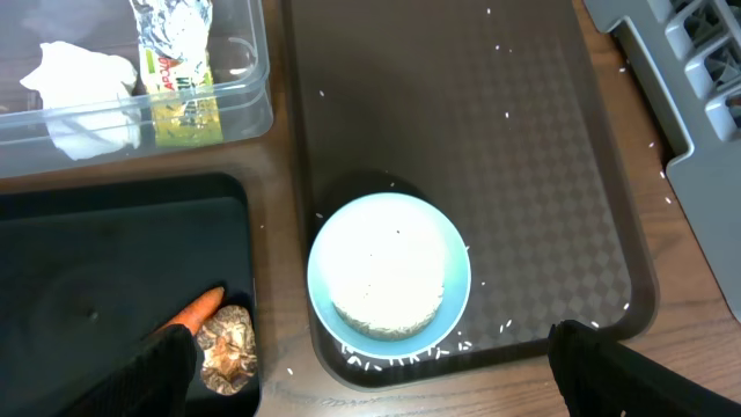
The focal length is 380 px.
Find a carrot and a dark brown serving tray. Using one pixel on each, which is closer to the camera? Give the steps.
Carrot: pixel (204, 305), depth: about 28.3 cm
Dark brown serving tray: pixel (446, 104), depth: about 35.9 cm
Compare the depths: 28.3 < 35.9
Closer: carrot
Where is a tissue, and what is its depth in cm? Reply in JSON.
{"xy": [81, 77], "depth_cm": 31.5}
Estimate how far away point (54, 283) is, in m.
0.293
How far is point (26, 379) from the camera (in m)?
0.277
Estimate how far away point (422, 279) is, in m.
0.305
